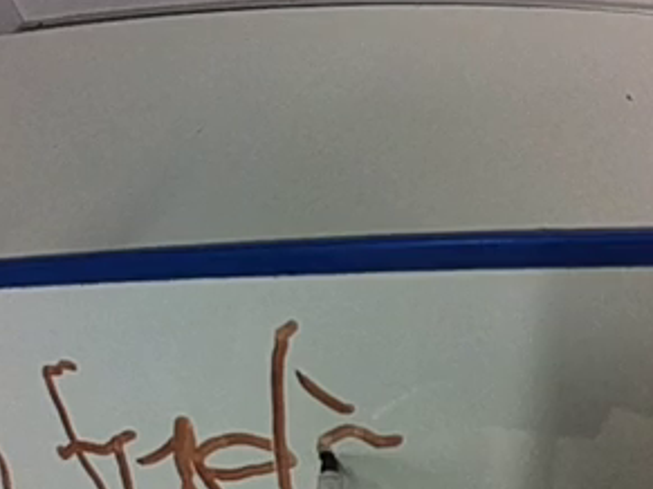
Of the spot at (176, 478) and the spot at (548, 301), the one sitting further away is the spot at (176, 478).
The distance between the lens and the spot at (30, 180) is 54.6 cm.
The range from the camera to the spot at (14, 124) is 61.8 cm.
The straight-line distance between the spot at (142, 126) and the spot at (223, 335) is 44.3 cm.
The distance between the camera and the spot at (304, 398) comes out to 13.2 cm.
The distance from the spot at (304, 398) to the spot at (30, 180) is 47.3 cm.
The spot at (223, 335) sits 13.3 cm from the camera.
